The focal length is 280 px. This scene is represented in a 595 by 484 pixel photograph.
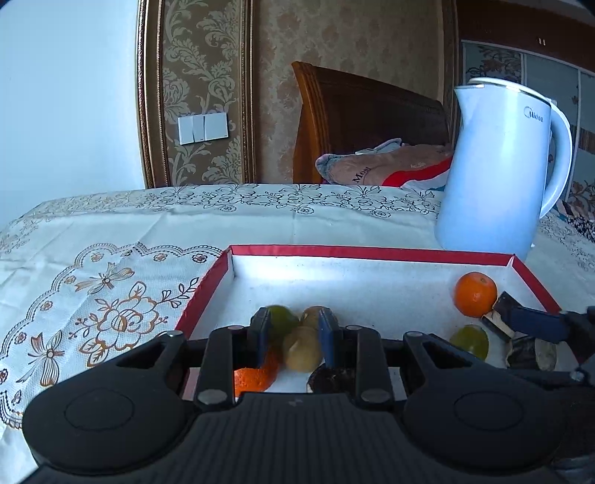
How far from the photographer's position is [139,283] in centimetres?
26.0

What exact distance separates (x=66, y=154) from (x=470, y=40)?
400.5 centimetres

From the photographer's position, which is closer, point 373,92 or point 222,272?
point 222,272

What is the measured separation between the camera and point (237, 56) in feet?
2.587

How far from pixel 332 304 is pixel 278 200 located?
10.62 inches

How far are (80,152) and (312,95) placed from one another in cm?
89.3

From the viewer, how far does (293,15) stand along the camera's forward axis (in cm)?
88.9

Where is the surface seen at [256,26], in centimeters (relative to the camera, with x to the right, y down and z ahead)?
(-14.7, -84.4, 81.3)

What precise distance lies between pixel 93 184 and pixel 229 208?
0.612 meters

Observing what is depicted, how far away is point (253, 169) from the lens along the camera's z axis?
1.030m

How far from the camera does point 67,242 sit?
33.4 centimetres

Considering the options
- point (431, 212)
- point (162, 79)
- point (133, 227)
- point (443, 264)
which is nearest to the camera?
point (443, 264)

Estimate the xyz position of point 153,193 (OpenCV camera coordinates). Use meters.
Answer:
(-0.295, -0.114, 0.521)

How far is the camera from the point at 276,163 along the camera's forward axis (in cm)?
114.4

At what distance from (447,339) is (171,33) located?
97.4cm

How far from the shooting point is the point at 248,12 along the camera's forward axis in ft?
2.383

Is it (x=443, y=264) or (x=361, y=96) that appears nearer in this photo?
(x=443, y=264)

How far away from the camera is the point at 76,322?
0.653 feet

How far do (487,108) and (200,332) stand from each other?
37.1 centimetres

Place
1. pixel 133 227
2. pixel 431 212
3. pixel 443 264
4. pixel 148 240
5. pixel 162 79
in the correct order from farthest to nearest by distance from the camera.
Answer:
pixel 162 79, pixel 431 212, pixel 133 227, pixel 148 240, pixel 443 264

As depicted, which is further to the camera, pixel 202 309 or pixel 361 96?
pixel 361 96

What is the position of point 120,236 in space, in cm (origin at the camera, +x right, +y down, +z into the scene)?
(-25.5, -1.6, 35.1)

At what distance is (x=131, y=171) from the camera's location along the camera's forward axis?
736mm
